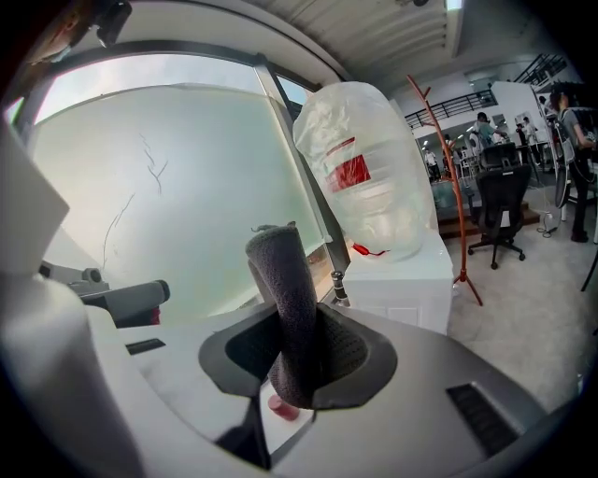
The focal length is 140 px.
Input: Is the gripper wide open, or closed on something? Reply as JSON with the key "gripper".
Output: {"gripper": "closed on something"}
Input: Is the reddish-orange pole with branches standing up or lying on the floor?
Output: The reddish-orange pole is standing upright.
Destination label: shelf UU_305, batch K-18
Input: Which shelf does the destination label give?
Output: Shelf UU_305
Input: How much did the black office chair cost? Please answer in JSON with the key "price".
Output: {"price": "can't tell from the photo"}
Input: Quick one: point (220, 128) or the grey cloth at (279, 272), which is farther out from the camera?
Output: point (220, 128)
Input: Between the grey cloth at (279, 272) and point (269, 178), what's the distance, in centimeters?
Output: ~80.5 cm
